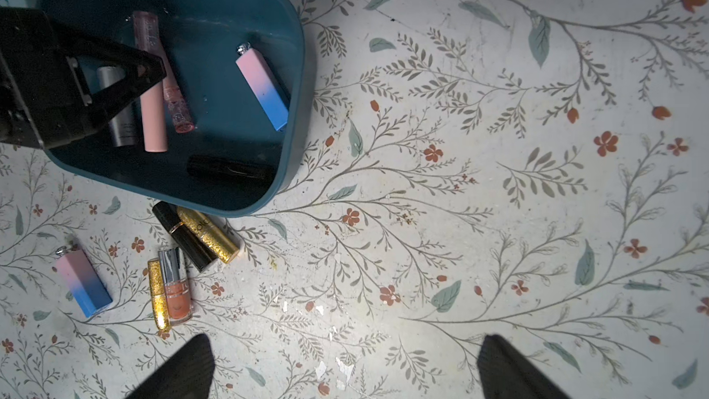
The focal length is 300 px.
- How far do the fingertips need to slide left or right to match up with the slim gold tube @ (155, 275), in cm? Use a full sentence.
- Measured sideways from the fingers, the position of the slim gold tube @ (155, 275) is 20.4cm to the left.
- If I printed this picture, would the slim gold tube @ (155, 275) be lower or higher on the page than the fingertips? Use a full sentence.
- In the picture, the slim gold tube @ (155, 275) appears higher than the fingertips.
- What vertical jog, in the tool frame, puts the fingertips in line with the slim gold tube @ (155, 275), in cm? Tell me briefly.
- You'd move 13.0cm down.
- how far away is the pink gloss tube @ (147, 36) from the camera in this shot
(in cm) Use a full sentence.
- The range from the camera to the pink gloss tube @ (147, 36) is 27.8cm.
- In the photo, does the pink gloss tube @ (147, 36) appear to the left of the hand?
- yes
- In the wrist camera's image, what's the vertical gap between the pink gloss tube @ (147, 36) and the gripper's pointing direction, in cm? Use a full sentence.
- According to the wrist camera, the pink gloss tube @ (147, 36) sits relative to the claw's center line at 7.8cm up.
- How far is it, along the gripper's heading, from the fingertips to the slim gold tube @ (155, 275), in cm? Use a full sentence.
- Moving straight along its axis, the tool tip reaches the level of the slim gold tube @ (155, 275) after 17.2cm.
